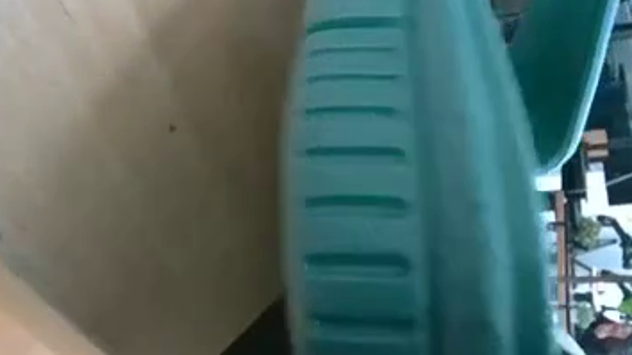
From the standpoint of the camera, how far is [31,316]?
0.267 feet

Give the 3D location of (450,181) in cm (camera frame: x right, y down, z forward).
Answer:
(1.4, 0.0, 6.2)

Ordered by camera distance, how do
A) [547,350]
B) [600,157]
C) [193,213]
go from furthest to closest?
[600,157]
[193,213]
[547,350]

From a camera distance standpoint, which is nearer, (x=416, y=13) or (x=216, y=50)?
(x=416, y=13)

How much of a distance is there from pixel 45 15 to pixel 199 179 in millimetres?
39

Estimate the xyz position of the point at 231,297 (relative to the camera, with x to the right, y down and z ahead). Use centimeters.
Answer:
(-1.7, 2.4, 11.5)

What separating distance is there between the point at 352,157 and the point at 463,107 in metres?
0.01

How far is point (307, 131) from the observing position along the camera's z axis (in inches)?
2.64

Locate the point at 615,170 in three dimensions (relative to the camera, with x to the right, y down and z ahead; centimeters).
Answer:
(227.1, -5.5, 435.2)

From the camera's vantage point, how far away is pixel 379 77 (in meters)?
0.07

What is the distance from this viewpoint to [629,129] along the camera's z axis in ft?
14.64

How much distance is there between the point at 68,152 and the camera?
3.33 inches

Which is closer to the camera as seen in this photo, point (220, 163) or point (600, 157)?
point (220, 163)

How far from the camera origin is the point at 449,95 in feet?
0.21

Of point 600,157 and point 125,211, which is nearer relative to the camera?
point 125,211

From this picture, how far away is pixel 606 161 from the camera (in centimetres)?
440.2

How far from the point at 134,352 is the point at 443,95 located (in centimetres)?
6.2

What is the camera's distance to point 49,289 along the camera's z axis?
7.8 cm

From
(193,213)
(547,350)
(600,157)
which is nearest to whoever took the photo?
(547,350)

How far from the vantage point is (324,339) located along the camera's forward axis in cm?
6.2

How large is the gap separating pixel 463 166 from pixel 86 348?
0.06 meters

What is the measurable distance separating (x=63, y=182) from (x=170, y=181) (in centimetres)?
2.3

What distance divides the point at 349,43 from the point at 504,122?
0.02 metres
